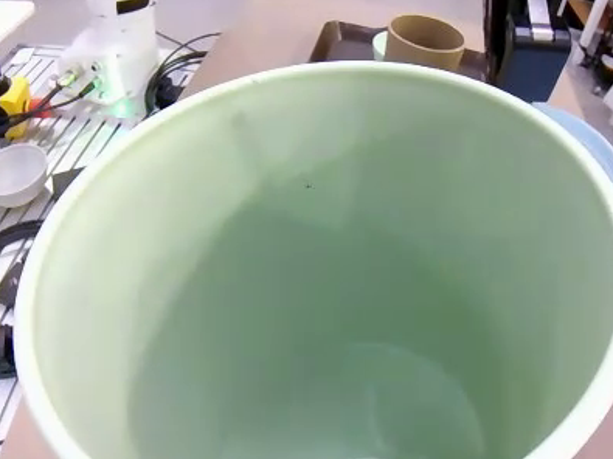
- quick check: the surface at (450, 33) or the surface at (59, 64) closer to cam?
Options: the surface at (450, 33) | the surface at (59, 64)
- the surface at (450, 33)
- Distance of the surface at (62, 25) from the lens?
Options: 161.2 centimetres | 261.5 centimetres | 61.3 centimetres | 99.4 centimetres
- 261.5 centimetres
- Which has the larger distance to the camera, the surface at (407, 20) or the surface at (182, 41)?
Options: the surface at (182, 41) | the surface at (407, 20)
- the surface at (182, 41)
